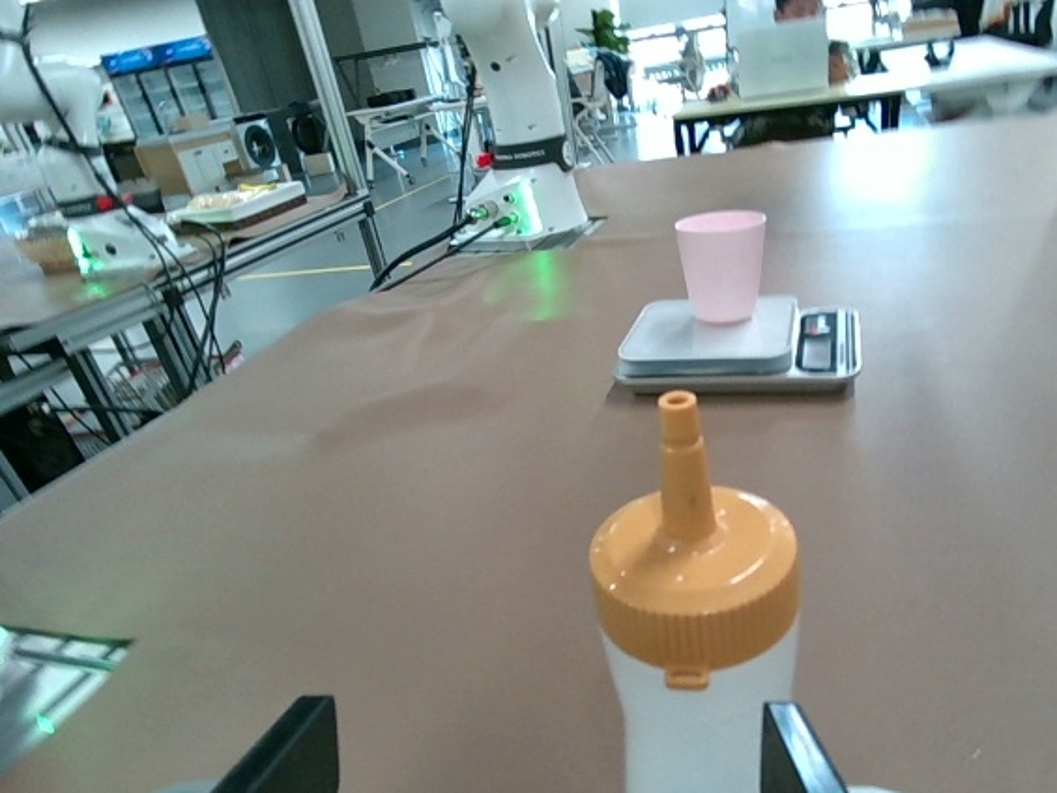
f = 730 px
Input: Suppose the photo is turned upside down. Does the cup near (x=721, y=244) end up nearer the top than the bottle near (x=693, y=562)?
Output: no
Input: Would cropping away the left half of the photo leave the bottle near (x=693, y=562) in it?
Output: yes
